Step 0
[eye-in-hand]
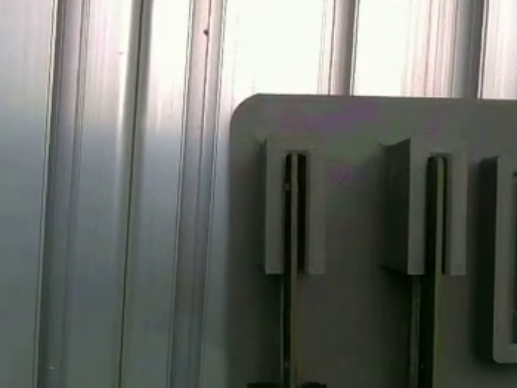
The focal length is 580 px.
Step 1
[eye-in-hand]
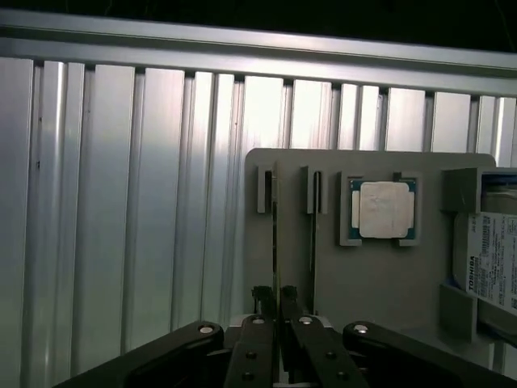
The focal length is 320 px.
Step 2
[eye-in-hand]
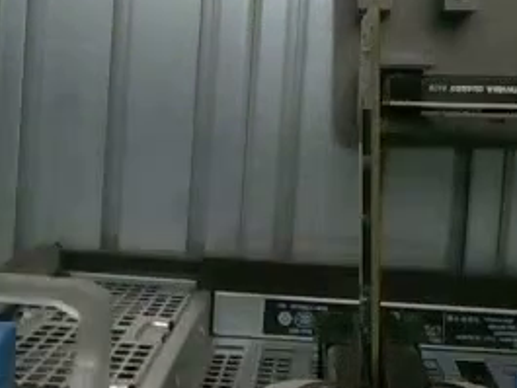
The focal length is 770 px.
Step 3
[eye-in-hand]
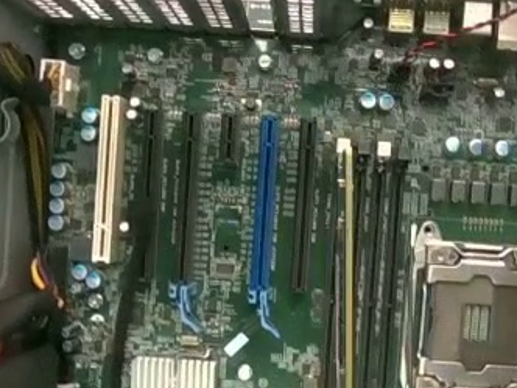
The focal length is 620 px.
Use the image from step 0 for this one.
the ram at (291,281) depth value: 14 centimeters
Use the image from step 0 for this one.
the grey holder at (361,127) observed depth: 17 centimeters
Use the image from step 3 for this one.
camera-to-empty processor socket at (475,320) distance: 32 centimeters
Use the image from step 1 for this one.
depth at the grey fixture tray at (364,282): 26 centimeters
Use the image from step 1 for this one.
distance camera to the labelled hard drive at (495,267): 21 centimeters
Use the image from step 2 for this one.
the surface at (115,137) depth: 35 centimeters
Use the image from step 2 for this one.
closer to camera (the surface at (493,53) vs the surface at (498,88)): the surface at (498,88)
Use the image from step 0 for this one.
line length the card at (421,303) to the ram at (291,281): 4 centimeters
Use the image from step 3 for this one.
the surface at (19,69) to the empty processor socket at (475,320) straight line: 25 centimeters
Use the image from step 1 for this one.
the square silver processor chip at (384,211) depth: 24 centimeters
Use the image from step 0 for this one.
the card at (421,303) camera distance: 15 centimeters
